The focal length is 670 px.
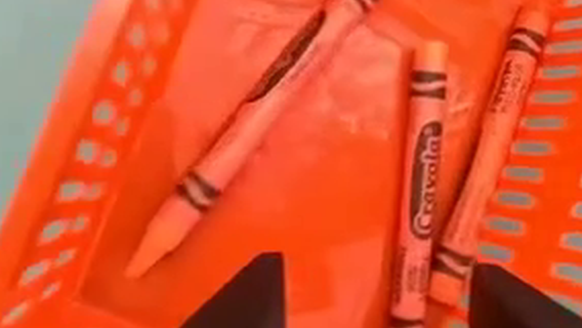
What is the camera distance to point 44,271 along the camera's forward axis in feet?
0.380

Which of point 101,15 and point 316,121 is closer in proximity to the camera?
point 101,15

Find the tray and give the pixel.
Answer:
(76, 208)

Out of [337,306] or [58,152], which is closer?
[58,152]

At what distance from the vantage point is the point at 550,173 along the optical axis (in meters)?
0.156

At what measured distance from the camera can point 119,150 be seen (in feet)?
0.455

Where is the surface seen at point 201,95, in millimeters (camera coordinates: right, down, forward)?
(-20, -16, 155)

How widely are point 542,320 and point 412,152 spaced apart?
8.5cm

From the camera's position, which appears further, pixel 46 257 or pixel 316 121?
pixel 316 121

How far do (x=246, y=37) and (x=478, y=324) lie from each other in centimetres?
9.1

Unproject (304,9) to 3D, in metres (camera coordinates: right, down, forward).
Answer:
(0.004, -0.037, 0.161)

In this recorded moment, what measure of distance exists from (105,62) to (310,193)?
7.5 centimetres

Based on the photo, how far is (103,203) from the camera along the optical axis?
5.73 inches

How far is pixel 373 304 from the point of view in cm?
16.6

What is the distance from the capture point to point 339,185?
0.164 metres

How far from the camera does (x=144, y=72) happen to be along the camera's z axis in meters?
0.131

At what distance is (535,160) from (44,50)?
0.384 ft

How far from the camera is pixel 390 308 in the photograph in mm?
165
